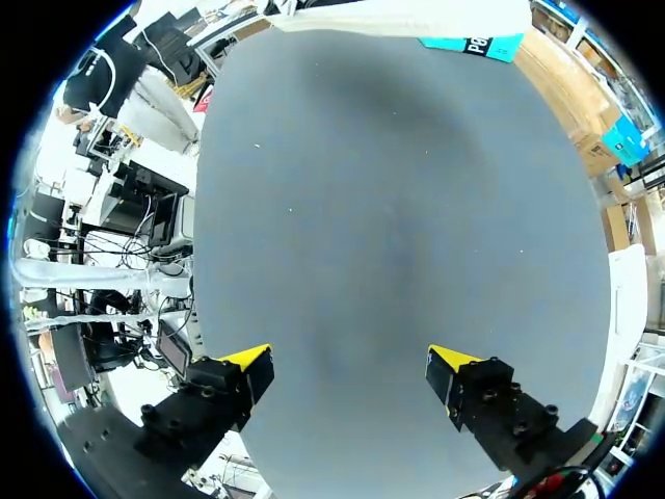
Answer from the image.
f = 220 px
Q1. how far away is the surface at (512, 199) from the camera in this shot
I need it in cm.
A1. approx. 21.1 cm

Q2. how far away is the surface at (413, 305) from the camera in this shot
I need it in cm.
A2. approx. 22.0 cm

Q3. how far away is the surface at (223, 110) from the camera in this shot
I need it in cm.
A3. approx. 27.7 cm

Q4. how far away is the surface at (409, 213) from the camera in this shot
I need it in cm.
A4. approx. 22.6 cm

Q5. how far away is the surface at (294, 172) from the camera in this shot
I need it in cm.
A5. approx. 24.6 cm

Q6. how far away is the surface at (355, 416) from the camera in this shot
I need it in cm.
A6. approx. 21.7 cm

